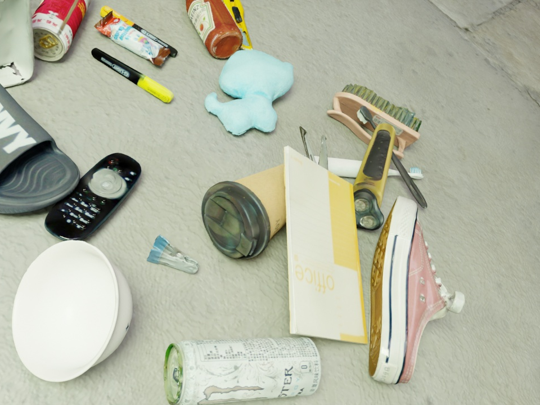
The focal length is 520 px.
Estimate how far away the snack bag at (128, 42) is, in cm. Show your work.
Opposite edges: (101, 19), (164, 60)
True span across the view ≈ 10.8 cm
Span in pixels = sqrt((164 - 101)^2 + (60 - 19)^2) = 75 px
Depth = focal length * true span / span in pixels = 520 * 10.8 / 75 = 74.9 cm
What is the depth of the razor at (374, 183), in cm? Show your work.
Opposite edges: (381, 123), (366, 229)
True span across the view ≈ 15.0 cm
Span in pixels = sqrt((381 - 366)^2 + (229 - 123)^2) = 107 px
Depth = focal length * true span / span in pixels = 520 * 15.0 / 107 = 72.9 cm
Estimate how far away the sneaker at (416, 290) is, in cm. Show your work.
Opposite edges: (401, 196), (397, 383)
True span across the view ≈ 22.6 cm
Span in pixels = sqrt((401 - 397)^2 + (383 - 196)^2) = 187 px
Depth = focal length * true span / span in pixels = 520 * 22.6 / 187 = 62.8 cm
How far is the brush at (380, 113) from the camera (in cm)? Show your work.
Opposite edges: (333, 96), (416, 141)
True span across the view ≈ 14.9 cm
Span in pixels = sqrt((416 - 333)^2 + (141 - 96)^2) = 94 px
Depth = focal length * true span / span in pixels = 520 * 14.9 / 94 = 82.4 cm
